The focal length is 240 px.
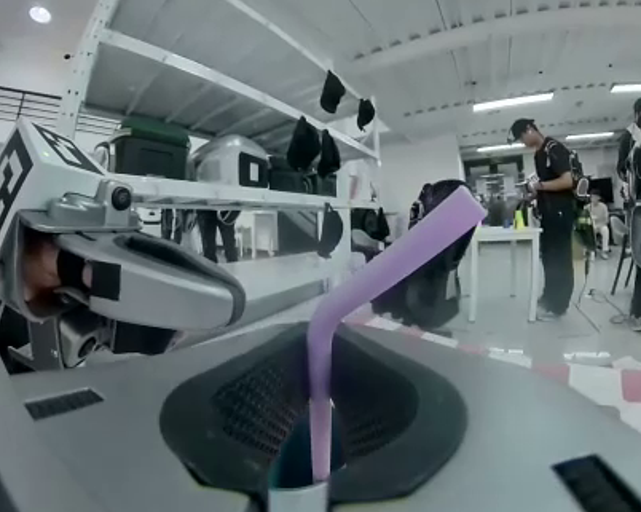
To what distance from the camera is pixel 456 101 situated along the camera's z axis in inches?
125.02

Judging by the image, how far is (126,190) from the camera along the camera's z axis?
0.175 meters

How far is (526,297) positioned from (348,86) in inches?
103.29

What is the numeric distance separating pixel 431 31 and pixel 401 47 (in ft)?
1.260

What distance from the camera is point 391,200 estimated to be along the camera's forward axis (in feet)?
17.120

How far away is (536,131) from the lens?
1.366 m

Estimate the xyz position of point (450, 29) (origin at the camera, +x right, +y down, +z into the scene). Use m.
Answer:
(1.380, -2.283, 1.612)

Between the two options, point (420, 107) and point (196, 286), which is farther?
point (420, 107)

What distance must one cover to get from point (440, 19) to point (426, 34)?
0.259m

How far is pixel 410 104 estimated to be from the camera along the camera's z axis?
3424mm

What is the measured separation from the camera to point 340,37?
1910mm

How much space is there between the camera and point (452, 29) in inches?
63.14

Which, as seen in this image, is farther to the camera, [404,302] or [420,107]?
[420,107]

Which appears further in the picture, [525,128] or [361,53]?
[361,53]

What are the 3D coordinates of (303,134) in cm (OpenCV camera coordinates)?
(-8.3, -56.6, 103.7)

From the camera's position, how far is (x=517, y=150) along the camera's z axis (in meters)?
4.244

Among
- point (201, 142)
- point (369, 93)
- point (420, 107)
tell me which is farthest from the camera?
point (420, 107)

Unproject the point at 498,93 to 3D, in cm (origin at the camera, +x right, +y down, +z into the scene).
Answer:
(290.7, -247.3, 274.2)

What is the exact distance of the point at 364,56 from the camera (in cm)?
221.6

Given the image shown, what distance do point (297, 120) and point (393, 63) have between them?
6.727 ft

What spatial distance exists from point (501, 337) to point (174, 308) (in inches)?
80.01

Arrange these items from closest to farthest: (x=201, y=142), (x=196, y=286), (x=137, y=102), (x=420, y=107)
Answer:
1. (x=196, y=286)
2. (x=137, y=102)
3. (x=201, y=142)
4. (x=420, y=107)

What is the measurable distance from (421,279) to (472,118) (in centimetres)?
448.1
